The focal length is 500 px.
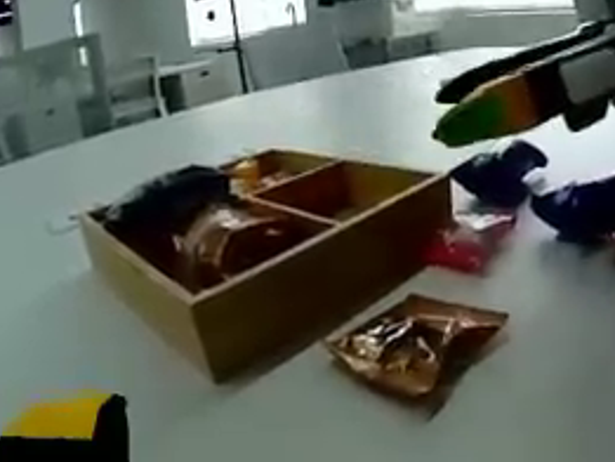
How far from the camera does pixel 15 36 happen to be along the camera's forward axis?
4582mm

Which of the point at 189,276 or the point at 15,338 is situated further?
the point at 15,338

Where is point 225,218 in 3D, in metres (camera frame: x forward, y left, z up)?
(0.275, 0.046, 0.007)

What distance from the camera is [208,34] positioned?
4.142 m

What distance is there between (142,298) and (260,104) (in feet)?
2.792

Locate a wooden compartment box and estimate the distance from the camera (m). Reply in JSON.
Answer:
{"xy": [314, 302], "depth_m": 0.268}

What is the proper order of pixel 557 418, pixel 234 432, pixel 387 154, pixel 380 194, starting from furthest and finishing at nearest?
pixel 387 154 → pixel 380 194 → pixel 234 432 → pixel 557 418

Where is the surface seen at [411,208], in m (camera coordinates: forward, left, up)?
(0.308, -0.065, 0.014)

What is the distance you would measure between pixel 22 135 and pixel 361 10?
179.5 centimetres

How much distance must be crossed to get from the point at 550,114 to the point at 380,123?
1.742 ft

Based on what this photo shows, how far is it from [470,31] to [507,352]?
2610 mm

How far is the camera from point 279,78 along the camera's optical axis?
1678mm

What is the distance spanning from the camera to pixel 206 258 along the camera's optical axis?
0.256 m

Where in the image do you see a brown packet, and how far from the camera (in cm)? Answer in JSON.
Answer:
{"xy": [415, 345], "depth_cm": 22.1}

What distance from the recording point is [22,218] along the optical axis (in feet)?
1.779

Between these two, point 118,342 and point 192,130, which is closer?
point 118,342

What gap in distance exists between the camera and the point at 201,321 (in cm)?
22.4

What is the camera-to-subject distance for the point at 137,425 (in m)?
0.213

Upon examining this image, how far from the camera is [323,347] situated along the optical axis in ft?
0.827
